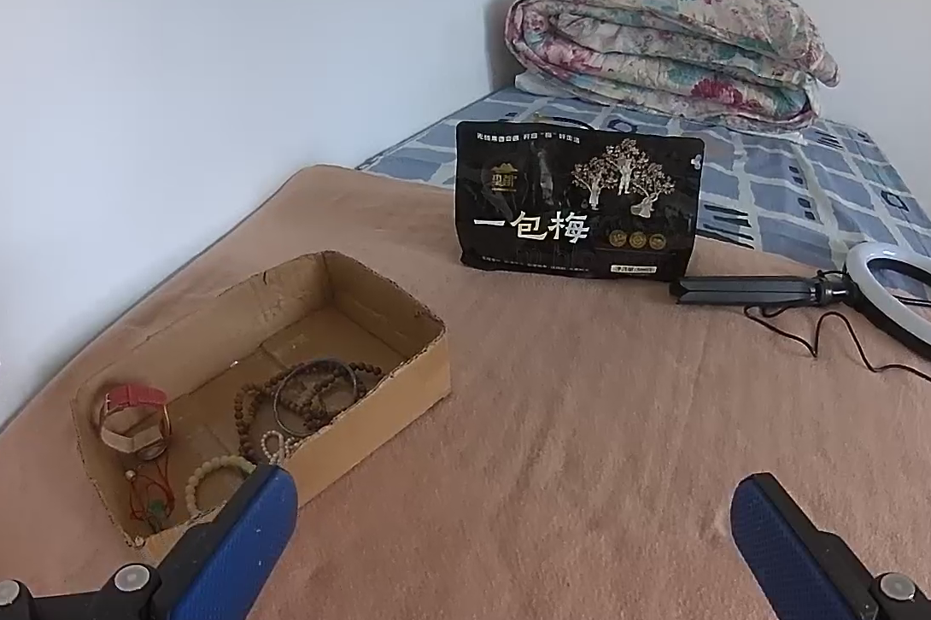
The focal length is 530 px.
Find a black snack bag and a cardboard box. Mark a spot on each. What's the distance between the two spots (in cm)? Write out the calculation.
Black snack bag: pixel (549, 198), depth ≈ 49.3 cm
Cardboard box: pixel (317, 306), depth ≈ 45.6 cm
Gap in the image plane ≈ 23.6 cm
Depth gap = 49.3 - 45.6 = 3.7 cm
Total distance = sqrt(gap in the image plane^2 + depth gap^2) = sqrt(23.6^2 + 3.7^2) = 23.9 cm
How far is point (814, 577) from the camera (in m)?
0.072
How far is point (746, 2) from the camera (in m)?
0.871
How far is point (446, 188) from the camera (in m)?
0.712
